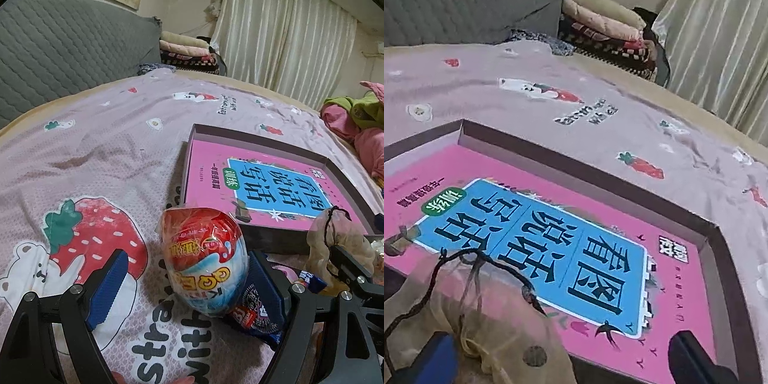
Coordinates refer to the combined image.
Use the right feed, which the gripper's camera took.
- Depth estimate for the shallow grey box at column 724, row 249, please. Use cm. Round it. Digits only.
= 28
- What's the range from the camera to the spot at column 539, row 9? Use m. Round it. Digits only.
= 1.48
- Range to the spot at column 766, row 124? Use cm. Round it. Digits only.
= 240
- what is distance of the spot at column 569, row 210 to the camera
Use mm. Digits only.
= 295
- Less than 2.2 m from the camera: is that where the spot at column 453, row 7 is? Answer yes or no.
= Yes
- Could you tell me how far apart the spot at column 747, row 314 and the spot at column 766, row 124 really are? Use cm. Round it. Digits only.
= 277
